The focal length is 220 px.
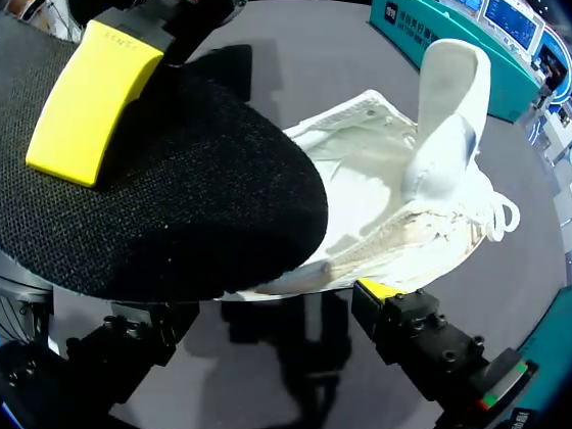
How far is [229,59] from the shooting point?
0.291 m

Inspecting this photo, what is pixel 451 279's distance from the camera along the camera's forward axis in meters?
0.164

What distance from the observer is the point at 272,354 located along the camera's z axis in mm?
150

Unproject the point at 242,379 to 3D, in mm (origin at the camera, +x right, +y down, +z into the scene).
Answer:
(-34, 139, 140)

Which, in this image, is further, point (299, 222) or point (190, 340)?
point (190, 340)

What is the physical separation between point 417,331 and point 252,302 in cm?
13.3

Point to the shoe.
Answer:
(394, 209)

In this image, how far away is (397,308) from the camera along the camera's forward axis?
72mm

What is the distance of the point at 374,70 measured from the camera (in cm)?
27.6

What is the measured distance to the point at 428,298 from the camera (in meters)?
0.075

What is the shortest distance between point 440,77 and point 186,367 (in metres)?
0.258

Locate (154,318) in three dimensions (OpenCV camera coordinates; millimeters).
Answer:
(-46, 38, 61)

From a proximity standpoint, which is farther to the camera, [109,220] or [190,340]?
[190,340]

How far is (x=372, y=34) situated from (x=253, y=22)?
28.5 centimetres

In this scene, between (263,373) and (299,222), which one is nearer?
(299,222)

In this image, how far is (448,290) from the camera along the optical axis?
0.526 feet

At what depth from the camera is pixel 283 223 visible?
7.9 cm

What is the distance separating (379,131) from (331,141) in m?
0.029
